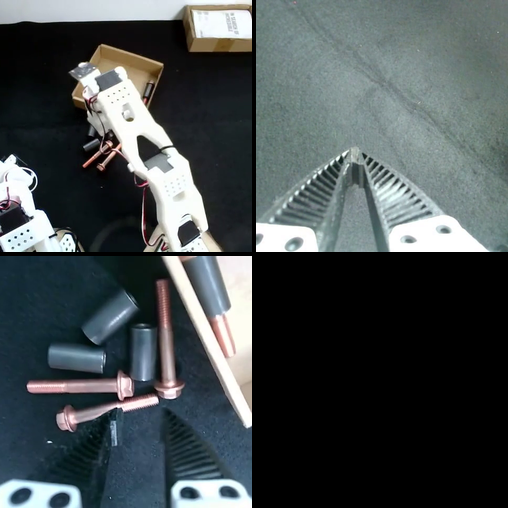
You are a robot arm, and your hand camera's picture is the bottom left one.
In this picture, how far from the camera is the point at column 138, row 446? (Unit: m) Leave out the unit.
0.209
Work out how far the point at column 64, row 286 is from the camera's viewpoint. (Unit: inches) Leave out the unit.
5.9
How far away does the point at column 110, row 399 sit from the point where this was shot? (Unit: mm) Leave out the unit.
186
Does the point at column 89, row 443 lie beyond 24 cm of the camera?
no
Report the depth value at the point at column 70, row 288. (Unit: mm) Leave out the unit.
151
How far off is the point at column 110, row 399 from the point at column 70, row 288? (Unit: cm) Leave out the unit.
8.4
